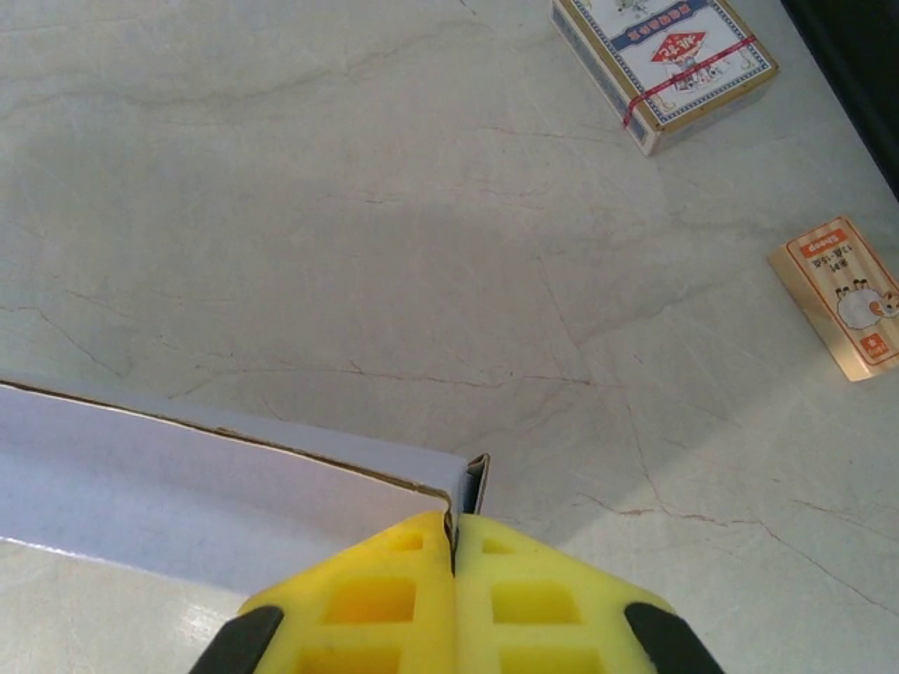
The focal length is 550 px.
Centering the claw on the box @ (829, 267) means moving it 14.8 cm right and 0.4 cm up.
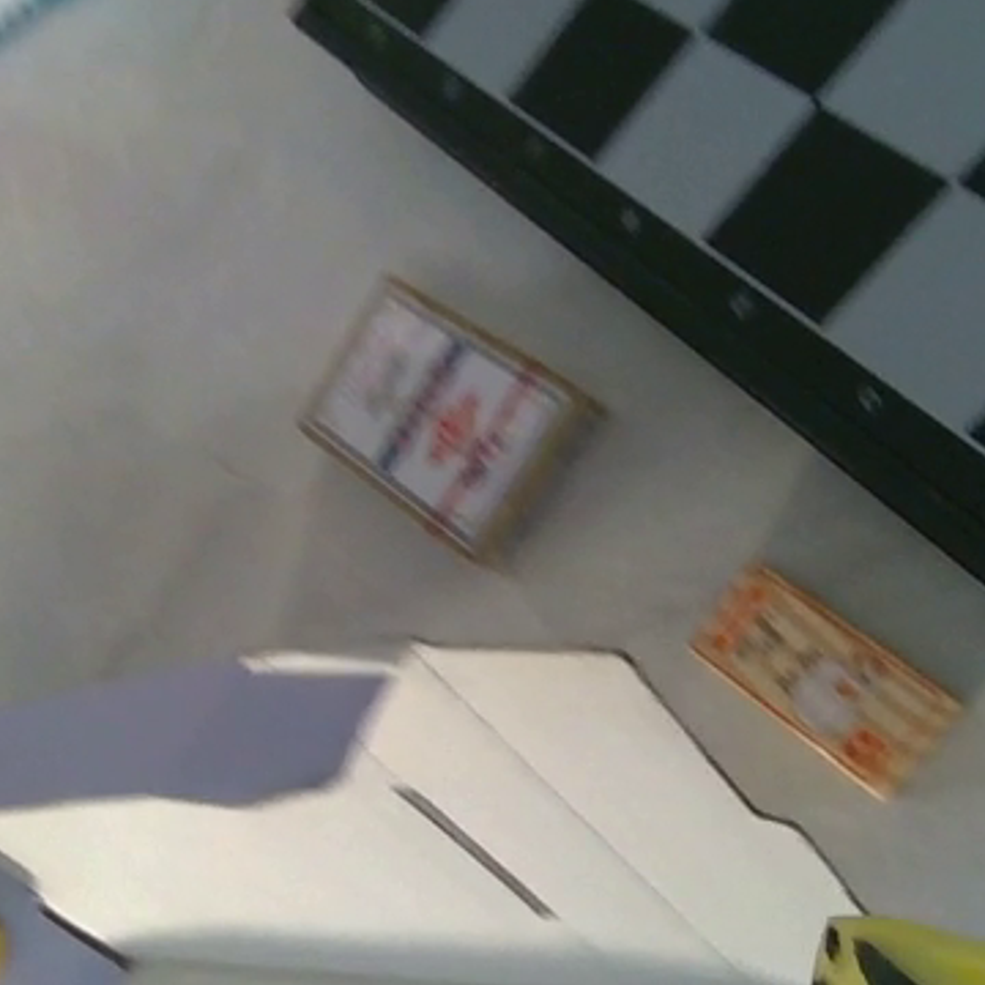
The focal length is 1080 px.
Centering the claw on the black-and-white checkerboard @ (969, 143) means moving it 12.7 cm right and 5.4 cm up.
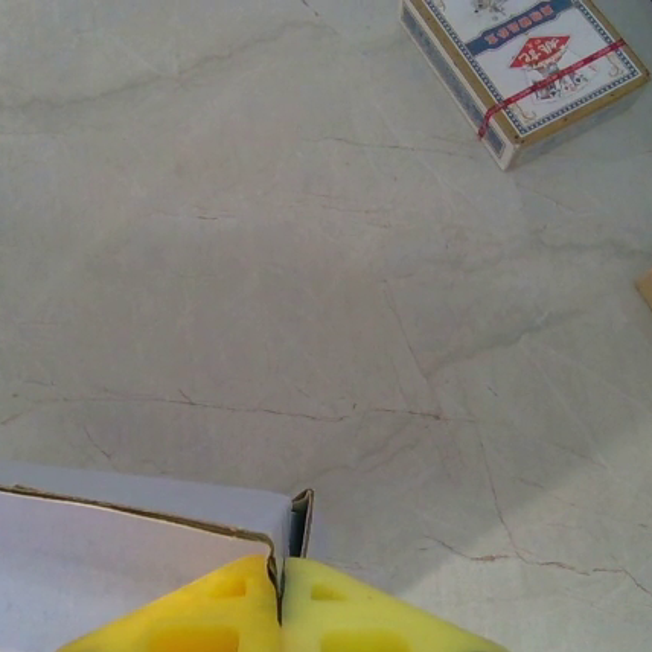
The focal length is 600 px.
Centering the claw on the box @ (535, 72) means moving it 10.2 cm right and 7.4 cm up.
